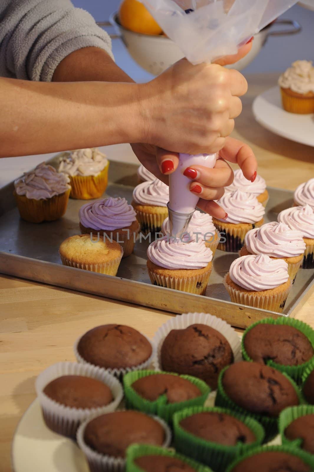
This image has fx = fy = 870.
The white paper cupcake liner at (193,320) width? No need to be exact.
approx. 7 cm

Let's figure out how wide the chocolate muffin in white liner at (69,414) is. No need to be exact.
approx. 6 cm

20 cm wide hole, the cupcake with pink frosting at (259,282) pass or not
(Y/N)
Y

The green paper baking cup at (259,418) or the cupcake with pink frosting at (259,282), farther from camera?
the cupcake with pink frosting

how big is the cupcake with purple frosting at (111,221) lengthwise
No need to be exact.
approx. 8 cm

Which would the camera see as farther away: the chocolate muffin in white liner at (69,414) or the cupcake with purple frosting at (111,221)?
the cupcake with purple frosting

